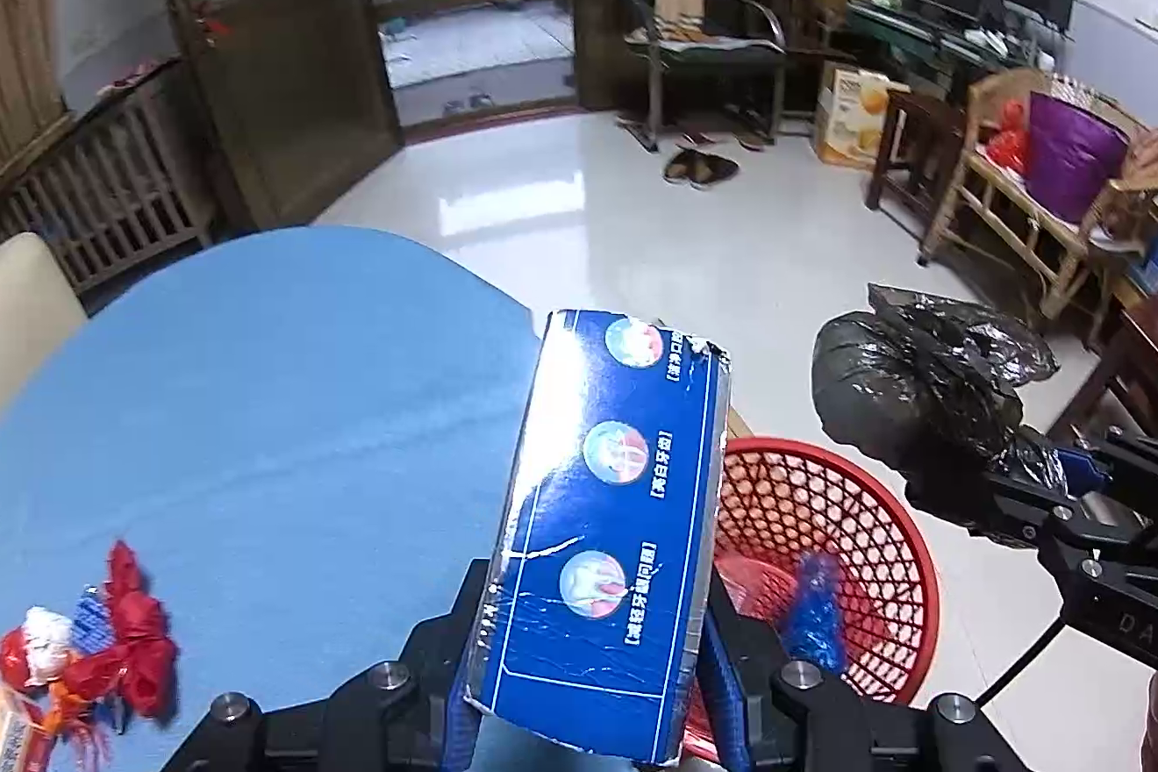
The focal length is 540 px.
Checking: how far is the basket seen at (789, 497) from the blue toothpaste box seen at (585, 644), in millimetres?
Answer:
354 mm.
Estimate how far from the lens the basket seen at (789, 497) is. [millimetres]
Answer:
406 mm.
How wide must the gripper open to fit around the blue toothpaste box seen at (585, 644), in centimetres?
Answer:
4.0 cm.
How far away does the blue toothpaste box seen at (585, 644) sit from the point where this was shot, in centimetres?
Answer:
9.2 cm.
